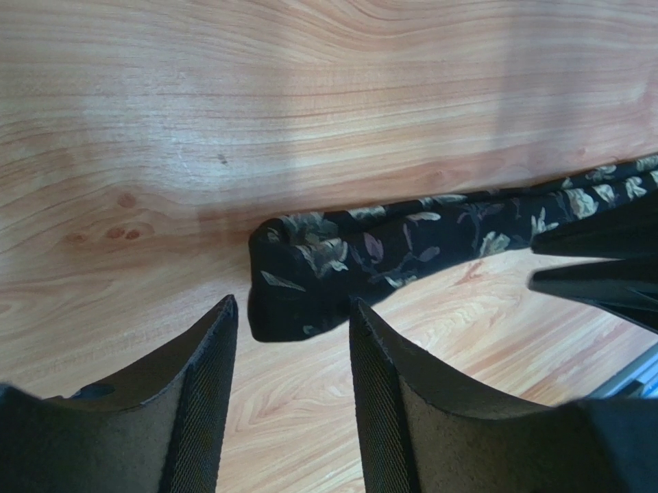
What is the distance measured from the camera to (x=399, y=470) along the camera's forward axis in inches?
2.76

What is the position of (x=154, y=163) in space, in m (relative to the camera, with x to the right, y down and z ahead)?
(-0.054, -0.026, 0.134)

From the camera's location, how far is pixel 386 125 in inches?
7.37

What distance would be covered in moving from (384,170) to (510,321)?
0.575 feet

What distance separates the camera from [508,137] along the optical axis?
0.242 m

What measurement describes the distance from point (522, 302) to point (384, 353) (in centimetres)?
24.8

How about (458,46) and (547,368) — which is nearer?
(458,46)

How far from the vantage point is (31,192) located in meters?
0.116

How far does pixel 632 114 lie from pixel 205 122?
0.309m

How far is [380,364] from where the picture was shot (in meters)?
0.092

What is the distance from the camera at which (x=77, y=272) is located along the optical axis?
0.427ft

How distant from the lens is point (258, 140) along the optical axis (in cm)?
15.3

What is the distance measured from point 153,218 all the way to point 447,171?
0.142 meters

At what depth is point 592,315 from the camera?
40.2 cm

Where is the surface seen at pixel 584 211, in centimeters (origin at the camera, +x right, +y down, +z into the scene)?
(15.4, -2.1, 28.1)

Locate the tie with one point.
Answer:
(364, 252)

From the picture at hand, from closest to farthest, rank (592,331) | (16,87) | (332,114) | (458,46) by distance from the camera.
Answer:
(16,87), (332,114), (458,46), (592,331)

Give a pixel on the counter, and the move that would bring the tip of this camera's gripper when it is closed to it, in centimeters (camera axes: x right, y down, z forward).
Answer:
[56,123], offset (-6.1, -5.4, -3.4)

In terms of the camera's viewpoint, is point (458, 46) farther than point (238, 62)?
Yes
